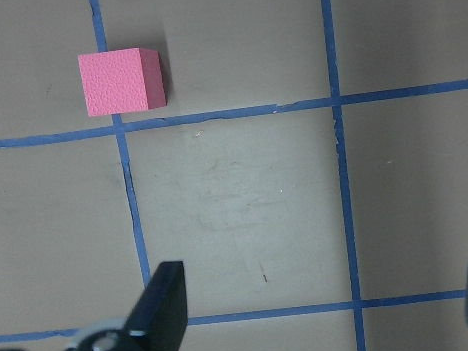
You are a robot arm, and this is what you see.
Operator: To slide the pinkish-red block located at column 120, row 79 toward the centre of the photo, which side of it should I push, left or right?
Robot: left
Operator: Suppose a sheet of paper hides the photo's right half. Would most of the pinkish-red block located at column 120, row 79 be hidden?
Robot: no
